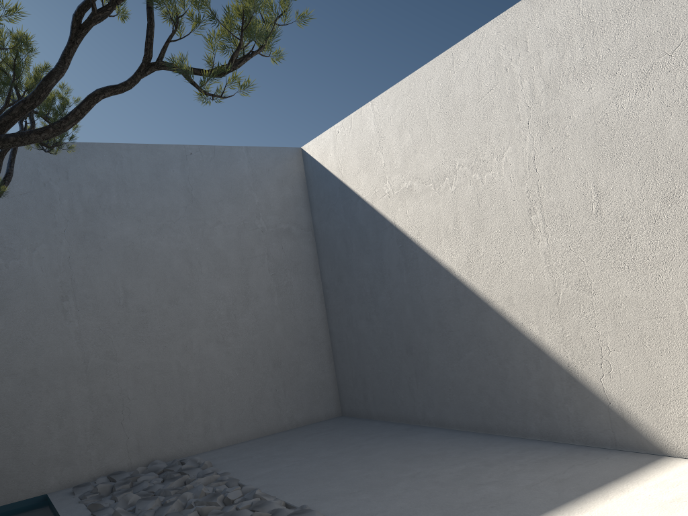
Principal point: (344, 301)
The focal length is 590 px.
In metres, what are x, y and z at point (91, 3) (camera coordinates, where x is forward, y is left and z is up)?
(1.41, 0.60, 0.71)

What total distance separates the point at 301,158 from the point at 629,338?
12.4ft

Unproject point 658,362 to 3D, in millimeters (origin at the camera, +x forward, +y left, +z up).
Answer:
(3188, -1685, -329)

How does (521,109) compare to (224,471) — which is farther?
(224,471)

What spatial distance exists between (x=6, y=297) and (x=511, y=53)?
4023 millimetres

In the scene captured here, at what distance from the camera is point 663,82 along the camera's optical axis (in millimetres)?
2993

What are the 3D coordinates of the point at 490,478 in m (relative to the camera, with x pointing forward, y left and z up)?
(3.28, -0.81, -0.98)

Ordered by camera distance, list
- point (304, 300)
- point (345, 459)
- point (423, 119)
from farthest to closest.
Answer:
1. point (304, 300)
2. point (423, 119)
3. point (345, 459)

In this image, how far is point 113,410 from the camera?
15.9ft

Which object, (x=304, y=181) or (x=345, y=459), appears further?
(x=304, y=181)

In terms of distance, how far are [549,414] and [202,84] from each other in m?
3.21

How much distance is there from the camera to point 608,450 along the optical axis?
3467 mm

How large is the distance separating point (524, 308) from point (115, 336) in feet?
10.7

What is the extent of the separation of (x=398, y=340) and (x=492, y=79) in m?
2.20

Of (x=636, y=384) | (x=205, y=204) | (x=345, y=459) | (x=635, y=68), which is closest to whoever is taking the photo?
(x=635, y=68)

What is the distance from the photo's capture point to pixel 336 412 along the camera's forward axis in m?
5.97

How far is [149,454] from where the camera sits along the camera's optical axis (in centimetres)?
498

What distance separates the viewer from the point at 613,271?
3.34 meters

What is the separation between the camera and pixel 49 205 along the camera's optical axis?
4753mm

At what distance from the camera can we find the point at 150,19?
140 cm

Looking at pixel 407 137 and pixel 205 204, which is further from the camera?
pixel 205 204

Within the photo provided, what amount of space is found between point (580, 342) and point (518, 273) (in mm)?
607

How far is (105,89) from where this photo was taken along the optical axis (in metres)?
1.44
